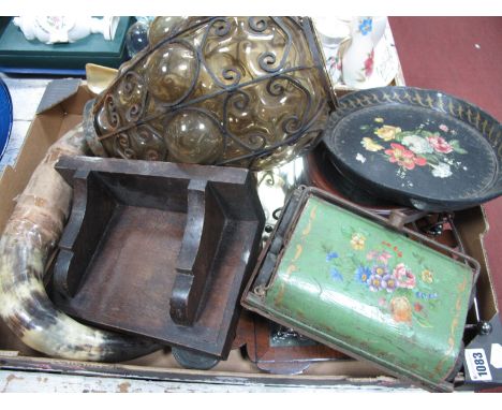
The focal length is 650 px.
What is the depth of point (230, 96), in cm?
72.2
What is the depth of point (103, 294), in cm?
83.2
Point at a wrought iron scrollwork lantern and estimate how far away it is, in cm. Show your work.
Location: (216, 94)
Endpoints: (85, 116), (325, 75)
Size in pixels = sqrt((325 - 85)^2 + (116 - 75)^2) = 243 px
Actual size ≈ 27.8 cm
Distance = focal length * actual size / size in pixels = 650 * 27.8 / 243 = 74.4 cm
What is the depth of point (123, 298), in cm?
82.4
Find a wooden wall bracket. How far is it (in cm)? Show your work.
Location: (158, 249)
Endpoints: (68, 223), (248, 275)
Size in pixels = sqrt((248 - 68)^2 + (275 - 223)^2) = 187 px
Actual size ≈ 24.0 cm
Distance = focal length * actual size / size in pixels = 650 * 24.0 / 187 = 83.4 cm
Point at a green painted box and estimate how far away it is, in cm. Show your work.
Location: (365, 289)
Endpoints: (270, 239), (461, 338)
Size in pixels = sqrt((461 - 270)^2 + (338 - 239)^2) = 215 px
Actual size ≈ 26.1 cm
Distance = focal length * actual size / size in pixels = 650 * 26.1 / 215 = 78.9 cm
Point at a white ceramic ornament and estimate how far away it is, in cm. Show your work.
Location: (65, 28)
Endpoints: (15, 25), (116, 27)
Size in pixels = sqrt((116 - 15)^2 + (27 - 25)^2) = 101 px
Actual size ≈ 18.5 cm
Distance = focal length * actual size / size in pixels = 650 * 18.5 / 101 = 119.1 cm
